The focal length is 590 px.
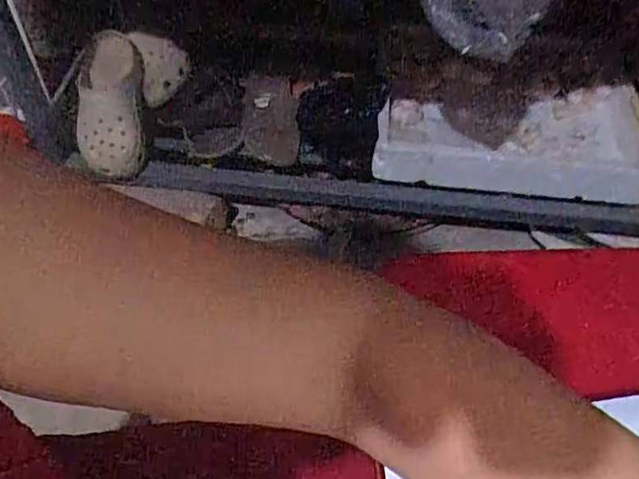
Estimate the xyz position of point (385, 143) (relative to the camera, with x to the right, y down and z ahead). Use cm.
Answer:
(11.1, -16.0, 98.0)

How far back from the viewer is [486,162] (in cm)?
90.4

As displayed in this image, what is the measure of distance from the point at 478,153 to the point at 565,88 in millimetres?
231

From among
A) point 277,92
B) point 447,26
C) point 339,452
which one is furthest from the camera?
point 277,92

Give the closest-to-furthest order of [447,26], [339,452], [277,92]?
[339,452] < [447,26] < [277,92]

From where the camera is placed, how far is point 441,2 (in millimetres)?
624

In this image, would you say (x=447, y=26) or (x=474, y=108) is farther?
(x=474, y=108)

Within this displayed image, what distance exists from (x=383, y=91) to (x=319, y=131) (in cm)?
15.5

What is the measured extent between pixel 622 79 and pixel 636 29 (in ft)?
0.267

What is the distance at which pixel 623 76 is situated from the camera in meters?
0.970

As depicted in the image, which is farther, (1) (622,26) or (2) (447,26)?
(1) (622,26)

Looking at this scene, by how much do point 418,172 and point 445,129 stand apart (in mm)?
123

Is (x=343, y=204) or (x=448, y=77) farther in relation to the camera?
(x=343, y=204)

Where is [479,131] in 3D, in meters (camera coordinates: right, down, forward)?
(0.279, -0.188, 1.019)

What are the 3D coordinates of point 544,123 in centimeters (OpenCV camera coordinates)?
(38.0, -19.5, 98.9)

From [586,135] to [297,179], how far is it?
485 millimetres

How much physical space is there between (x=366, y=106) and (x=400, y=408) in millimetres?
721

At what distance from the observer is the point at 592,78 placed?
3.200 ft

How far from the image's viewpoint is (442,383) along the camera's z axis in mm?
232

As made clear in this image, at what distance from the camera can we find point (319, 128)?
98.0 cm

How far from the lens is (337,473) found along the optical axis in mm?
424

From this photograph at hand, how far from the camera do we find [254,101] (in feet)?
2.859

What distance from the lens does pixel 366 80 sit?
836 mm
